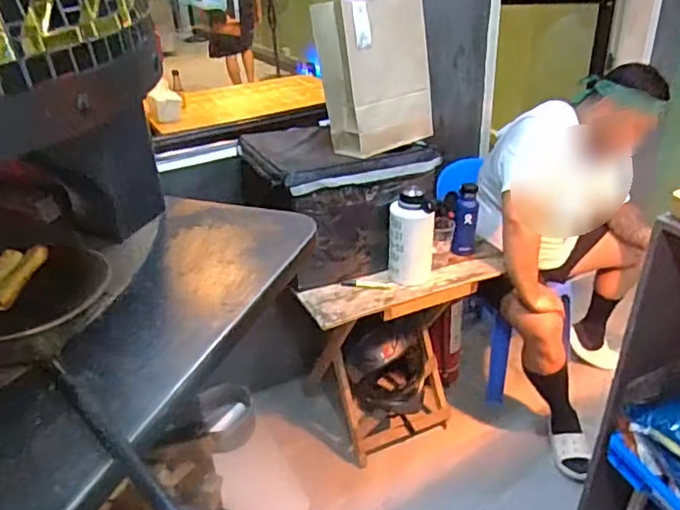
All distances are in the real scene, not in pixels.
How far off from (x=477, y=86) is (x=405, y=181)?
743mm

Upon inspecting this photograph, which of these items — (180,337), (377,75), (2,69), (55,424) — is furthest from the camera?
(377,75)

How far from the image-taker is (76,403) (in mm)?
647

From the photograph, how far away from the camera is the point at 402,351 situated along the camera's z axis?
77.29 inches

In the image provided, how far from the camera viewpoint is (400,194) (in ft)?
5.430

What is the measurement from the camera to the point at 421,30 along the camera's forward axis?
1.687 metres

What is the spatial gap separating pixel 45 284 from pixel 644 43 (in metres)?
2.550

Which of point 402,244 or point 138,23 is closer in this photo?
point 138,23

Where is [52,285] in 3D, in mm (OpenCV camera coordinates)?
(-500, 53, 1026)

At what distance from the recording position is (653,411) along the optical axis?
1.325 meters

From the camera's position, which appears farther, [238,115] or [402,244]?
[238,115]

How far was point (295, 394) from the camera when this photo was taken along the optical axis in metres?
2.349

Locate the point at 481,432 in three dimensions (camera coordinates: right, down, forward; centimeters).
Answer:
(50.4, 63.4, 210.1)

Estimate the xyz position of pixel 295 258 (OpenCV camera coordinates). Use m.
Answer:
(-0.071, 0.005, 0.947)

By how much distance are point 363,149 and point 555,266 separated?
0.853 metres

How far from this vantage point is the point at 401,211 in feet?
5.347

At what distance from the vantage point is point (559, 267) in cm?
205.4

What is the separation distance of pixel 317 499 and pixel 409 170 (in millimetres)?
1054

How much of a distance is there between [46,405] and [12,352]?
0.104m

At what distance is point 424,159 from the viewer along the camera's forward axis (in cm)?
164.1

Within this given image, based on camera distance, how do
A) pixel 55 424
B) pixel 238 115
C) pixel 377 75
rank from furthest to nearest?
pixel 238 115 > pixel 377 75 > pixel 55 424

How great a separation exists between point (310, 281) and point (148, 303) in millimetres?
857

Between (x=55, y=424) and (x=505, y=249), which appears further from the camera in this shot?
(x=505, y=249)
